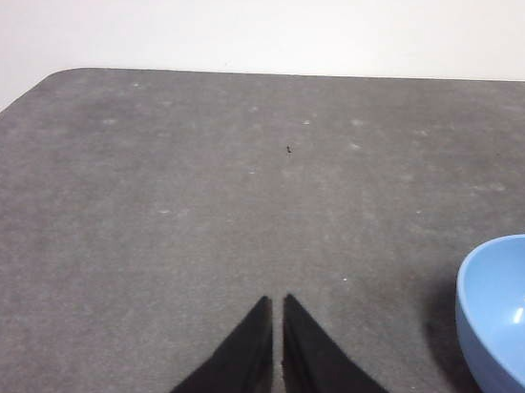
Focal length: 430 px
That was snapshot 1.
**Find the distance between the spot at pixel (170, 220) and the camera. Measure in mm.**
356 mm

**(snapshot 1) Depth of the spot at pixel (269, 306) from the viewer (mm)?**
114 mm

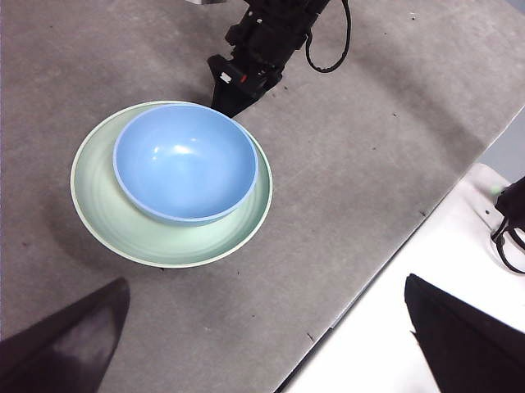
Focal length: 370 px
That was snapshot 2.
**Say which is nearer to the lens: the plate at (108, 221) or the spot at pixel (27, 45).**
the plate at (108, 221)

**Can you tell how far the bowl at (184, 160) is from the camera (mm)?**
397 mm

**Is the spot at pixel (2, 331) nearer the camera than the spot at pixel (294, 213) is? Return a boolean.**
true

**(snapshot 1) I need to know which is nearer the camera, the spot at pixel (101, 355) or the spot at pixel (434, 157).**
the spot at pixel (101, 355)

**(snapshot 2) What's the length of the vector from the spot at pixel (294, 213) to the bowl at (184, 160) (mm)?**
136 mm

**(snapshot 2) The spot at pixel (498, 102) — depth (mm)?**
626 mm

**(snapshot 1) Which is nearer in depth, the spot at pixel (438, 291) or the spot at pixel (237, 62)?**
the spot at pixel (438, 291)

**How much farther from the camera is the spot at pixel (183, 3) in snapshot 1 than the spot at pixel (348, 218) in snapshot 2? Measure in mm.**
207 mm

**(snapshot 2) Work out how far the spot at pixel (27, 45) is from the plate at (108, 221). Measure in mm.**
275 mm

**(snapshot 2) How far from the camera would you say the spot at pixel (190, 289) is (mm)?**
358 mm

